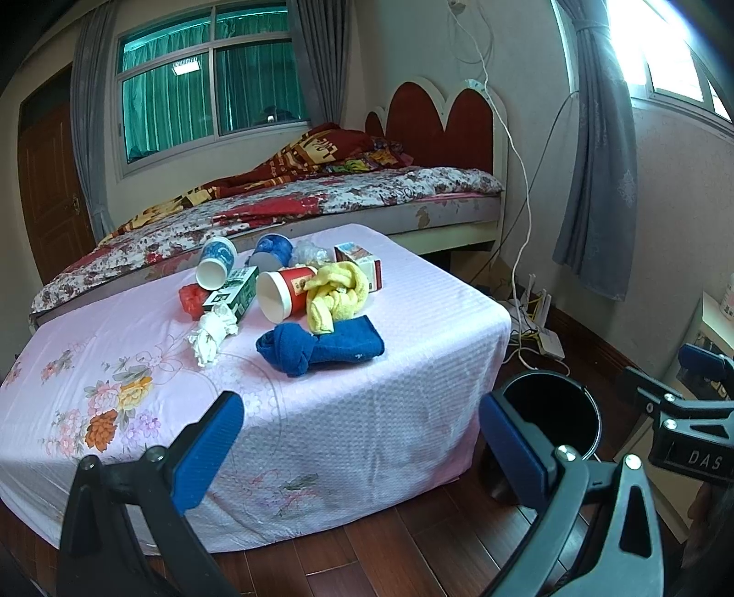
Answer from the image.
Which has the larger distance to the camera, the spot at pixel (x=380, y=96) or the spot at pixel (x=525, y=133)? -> spot at pixel (x=380, y=96)
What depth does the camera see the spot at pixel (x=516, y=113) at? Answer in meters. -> 0.804
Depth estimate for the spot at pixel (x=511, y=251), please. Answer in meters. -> 1.122
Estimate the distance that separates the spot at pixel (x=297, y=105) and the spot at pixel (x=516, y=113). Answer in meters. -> 1.806
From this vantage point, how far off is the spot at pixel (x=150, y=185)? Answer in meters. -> 1.525
